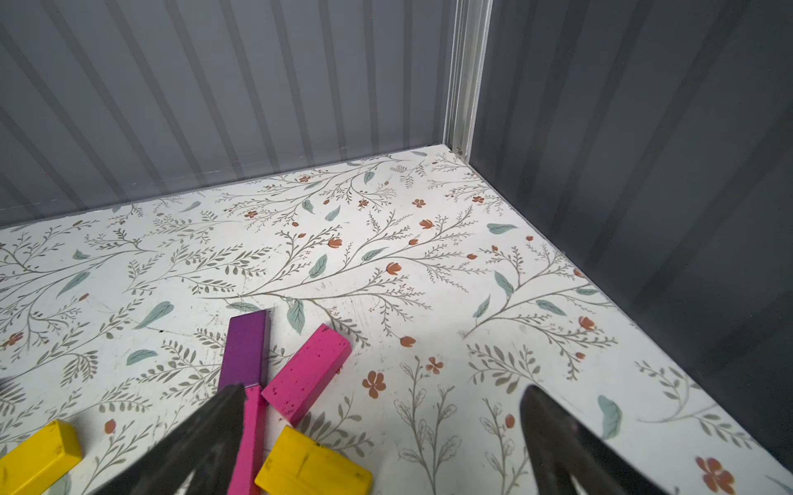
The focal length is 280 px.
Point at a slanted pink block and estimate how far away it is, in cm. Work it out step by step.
Pixel: (295, 387)
Opposite edges: (292, 357), (325, 387)
Size in the image = √((325 - 292)² + (387 - 357)²) = 45 px
True size ≈ 3.1 cm
Distance from the camera = focal length · true size / size in the image = 280 · 3.1 / 45 = 19.3 cm
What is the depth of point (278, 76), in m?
0.372
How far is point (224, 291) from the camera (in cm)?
26.9
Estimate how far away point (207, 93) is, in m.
0.363
